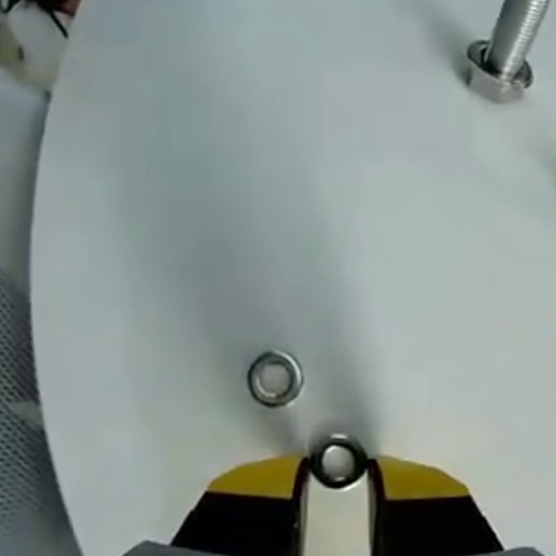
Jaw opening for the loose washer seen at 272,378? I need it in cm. Around 1.9 centimeters.
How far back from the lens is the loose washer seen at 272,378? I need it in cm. Around 13.1 centimeters.
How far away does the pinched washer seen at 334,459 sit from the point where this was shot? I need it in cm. Around 12.1 centimeters.
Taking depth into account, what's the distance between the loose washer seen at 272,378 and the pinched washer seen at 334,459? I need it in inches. Around 1.4 inches.
